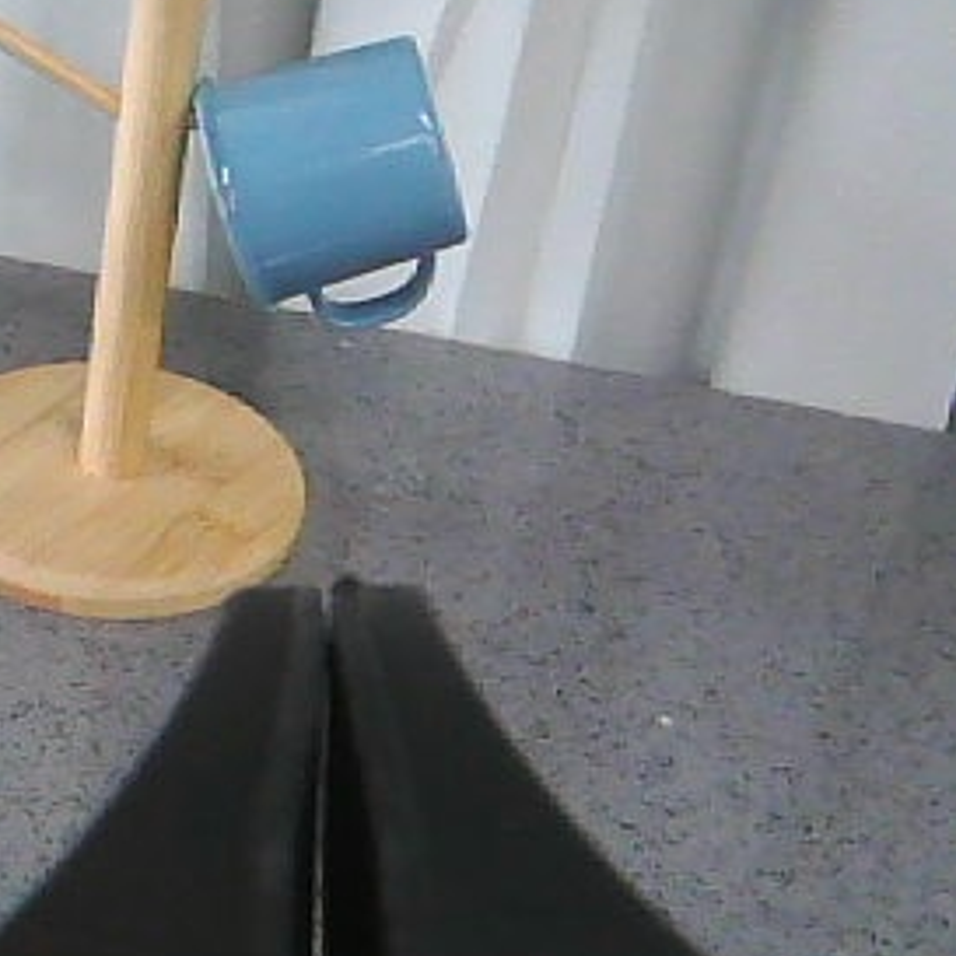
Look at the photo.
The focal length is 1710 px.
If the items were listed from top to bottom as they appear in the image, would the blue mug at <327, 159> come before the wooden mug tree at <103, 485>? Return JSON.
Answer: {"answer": "yes"}
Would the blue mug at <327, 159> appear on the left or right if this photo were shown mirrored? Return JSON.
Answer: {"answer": "right"}
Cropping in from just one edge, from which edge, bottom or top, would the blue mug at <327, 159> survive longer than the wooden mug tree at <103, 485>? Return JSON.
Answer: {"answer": "bottom"}
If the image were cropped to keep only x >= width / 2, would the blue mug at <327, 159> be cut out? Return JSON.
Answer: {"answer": "yes"}
